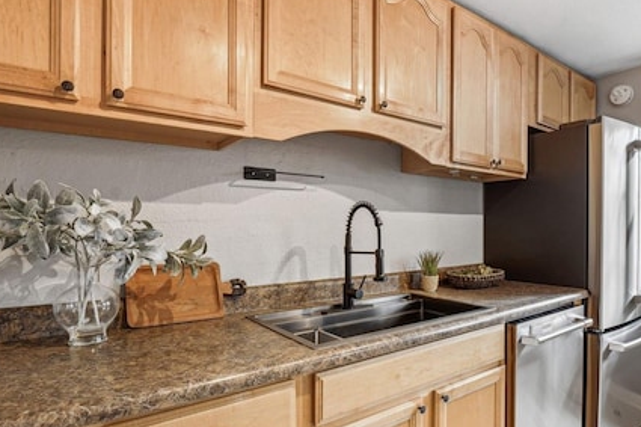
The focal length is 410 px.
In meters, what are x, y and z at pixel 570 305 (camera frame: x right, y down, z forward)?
(1.23, 0.45, 1.85)

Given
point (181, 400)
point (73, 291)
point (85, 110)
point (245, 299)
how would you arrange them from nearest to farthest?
1. point (181, 400)
2. point (85, 110)
3. point (73, 291)
4. point (245, 299)

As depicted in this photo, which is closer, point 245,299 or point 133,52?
point 133,52

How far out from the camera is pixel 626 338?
6.59 feet

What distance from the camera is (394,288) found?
6.67 feet

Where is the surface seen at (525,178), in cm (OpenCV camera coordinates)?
(118, -20, 222)

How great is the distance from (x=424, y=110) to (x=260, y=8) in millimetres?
768

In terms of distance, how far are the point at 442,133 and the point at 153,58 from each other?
118 cm

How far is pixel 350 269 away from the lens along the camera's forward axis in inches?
68.2

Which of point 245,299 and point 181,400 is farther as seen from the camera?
point 245,299

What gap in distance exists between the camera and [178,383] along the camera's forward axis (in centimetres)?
89

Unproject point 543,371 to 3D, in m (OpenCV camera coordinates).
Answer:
(0.97, 0.69, 1.64)

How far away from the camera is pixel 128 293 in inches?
54.7

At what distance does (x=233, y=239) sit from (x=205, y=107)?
555mm

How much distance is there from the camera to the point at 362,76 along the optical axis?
1558mm

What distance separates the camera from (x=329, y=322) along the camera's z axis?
1644mm

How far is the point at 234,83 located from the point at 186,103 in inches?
6.3

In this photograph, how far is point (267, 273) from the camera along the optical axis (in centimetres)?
170

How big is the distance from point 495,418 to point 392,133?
1203mm

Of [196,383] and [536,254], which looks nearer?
[196,383]

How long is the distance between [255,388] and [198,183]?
844 mm

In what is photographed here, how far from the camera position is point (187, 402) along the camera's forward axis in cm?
89

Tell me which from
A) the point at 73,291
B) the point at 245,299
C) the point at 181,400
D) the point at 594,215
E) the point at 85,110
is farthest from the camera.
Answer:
the point at 594,215
